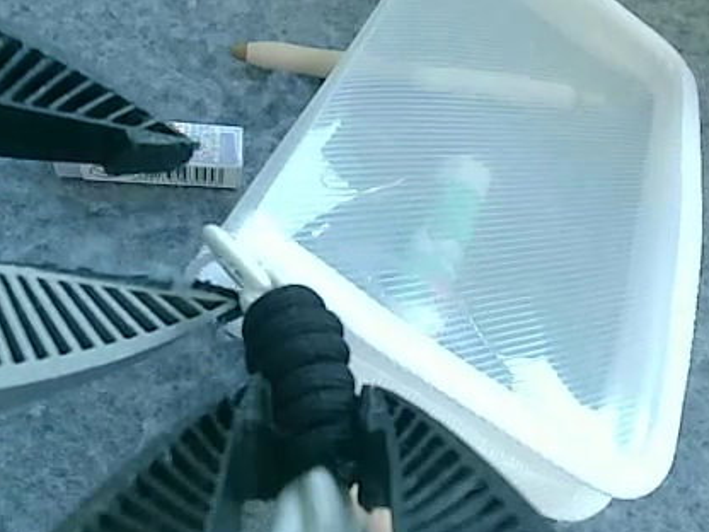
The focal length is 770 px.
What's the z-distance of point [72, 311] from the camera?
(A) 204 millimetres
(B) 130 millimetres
B
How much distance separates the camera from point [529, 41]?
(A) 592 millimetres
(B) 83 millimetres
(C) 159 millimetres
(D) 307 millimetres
D
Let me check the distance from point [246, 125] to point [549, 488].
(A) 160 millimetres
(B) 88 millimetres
A
